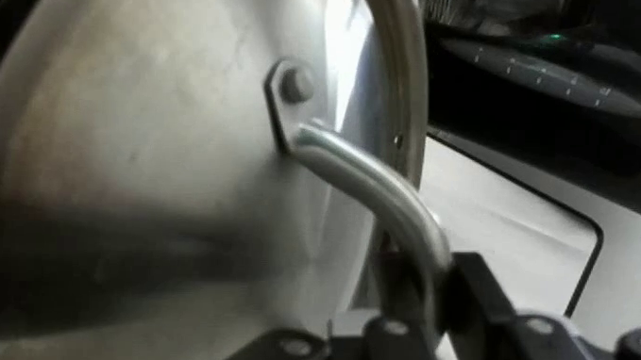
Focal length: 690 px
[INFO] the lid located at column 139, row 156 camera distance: 15.8 centimeters.
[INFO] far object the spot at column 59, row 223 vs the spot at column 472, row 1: The spot at column 472, row 1.
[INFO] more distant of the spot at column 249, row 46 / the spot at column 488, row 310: The spot at column 249, row 46.
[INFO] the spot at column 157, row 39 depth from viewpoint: 15.5 centimeters.
